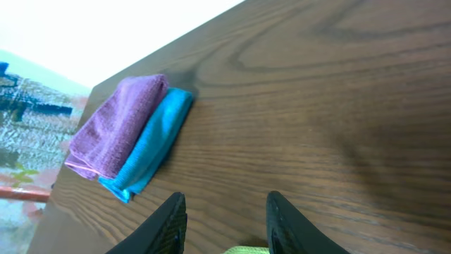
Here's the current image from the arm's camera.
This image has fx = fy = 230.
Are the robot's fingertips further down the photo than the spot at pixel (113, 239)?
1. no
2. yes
1. no
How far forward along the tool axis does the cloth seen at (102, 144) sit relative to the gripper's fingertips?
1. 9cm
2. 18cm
2. 18cm
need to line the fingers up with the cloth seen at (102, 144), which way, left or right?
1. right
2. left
2. left
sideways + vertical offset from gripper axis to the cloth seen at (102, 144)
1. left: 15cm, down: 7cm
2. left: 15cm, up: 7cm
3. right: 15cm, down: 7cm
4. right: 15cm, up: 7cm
1. left: 15cm, down: 7cm
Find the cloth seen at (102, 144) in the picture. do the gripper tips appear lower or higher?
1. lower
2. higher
1. lower
